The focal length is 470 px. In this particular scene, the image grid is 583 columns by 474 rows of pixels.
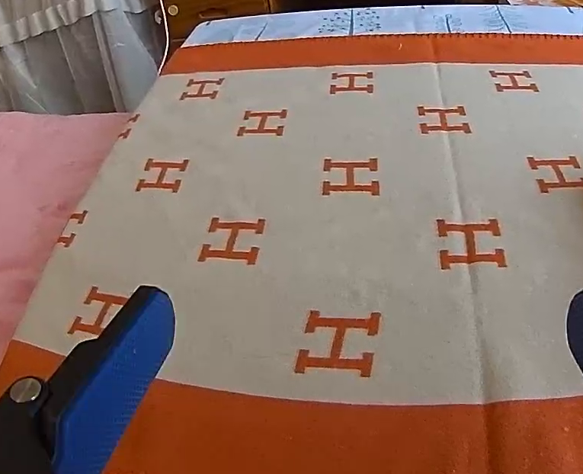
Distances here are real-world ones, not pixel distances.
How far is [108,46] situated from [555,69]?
3.956ft

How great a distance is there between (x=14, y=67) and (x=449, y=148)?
151.5 centimetres

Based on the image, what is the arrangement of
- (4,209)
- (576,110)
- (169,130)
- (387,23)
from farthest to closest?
(4,209) → (387,23) → (169,130) → (576,110)

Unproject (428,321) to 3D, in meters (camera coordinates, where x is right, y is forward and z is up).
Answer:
(0.082, 0.278, -0.054)

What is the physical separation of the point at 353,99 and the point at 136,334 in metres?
0.40

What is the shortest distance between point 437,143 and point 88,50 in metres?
1.24

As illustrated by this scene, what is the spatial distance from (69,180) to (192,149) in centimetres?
34.0

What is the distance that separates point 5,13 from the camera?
1.20 metres

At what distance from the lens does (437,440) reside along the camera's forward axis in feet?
0.75

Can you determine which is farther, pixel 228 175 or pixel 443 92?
pixel 443 92

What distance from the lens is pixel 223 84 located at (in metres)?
0.51

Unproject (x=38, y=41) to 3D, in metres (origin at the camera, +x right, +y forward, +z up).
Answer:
(-0.845, 1.262, 0.577)

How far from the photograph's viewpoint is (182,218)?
378 millimetres

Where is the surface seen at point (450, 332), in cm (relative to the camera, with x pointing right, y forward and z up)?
(9.4, 27.0, -6.0)

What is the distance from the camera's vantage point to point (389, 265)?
31.3cm

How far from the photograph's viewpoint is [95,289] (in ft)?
1.12

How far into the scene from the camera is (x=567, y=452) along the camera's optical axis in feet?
0.66

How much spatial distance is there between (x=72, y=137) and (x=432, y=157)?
0.64 metres

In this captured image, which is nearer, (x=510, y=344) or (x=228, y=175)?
(x=510, y=344)

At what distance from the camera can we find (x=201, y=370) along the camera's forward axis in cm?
28.5

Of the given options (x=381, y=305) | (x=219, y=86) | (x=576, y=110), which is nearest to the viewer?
(x=381, y=305)

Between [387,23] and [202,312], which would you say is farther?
[387,23]

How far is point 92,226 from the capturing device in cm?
39.0
